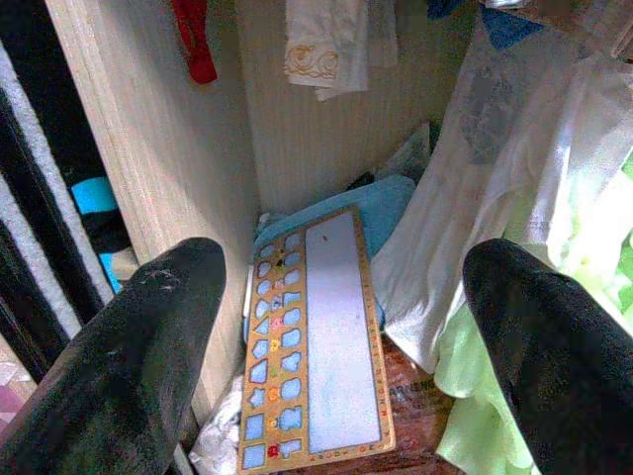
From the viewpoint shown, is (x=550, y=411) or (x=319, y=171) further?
(x=319, y=171)

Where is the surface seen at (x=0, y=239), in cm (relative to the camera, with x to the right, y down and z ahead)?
(-18.0, 0.2, 22.6)

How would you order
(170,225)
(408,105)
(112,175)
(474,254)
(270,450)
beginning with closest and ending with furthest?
(474,254) < (112,175) < (170,225) < (270,450) < (408,105)

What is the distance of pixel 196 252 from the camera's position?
0.090 metres

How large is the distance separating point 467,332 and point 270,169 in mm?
421

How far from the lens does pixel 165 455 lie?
0.231 feet

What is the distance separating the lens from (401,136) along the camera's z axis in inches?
24.91

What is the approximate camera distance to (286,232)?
2.265ft

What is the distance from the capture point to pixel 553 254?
0.317 m

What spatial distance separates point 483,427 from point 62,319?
383 millimetres

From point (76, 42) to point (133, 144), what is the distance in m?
0.084

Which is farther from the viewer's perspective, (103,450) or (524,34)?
(524,34)

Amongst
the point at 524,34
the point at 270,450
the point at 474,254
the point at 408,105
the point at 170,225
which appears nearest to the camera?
the point at 474,254

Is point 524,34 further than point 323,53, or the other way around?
point 323,53

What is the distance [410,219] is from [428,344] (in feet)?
0.536

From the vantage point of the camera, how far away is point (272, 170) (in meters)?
0.689

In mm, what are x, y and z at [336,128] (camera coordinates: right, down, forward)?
(27, -171, 636)

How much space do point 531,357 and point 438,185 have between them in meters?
0.435

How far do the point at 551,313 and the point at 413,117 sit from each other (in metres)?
0.589

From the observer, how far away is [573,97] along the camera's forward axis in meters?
0.279

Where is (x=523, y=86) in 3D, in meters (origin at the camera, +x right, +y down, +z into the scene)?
(0.178, -0.131, 0.350)

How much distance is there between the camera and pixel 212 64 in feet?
1.461

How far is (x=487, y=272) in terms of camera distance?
3.58 inches
